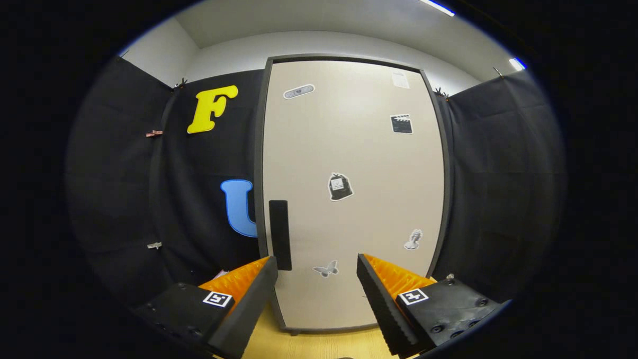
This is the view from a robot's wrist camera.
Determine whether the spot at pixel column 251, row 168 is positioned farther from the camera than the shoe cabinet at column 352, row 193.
yes
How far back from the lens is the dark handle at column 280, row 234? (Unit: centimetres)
29.2
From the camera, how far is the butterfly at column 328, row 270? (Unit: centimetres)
29.7
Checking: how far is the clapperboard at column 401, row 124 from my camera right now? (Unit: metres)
0.301
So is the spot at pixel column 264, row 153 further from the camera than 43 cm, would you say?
no
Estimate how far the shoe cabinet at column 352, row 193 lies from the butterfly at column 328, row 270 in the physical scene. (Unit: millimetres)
182
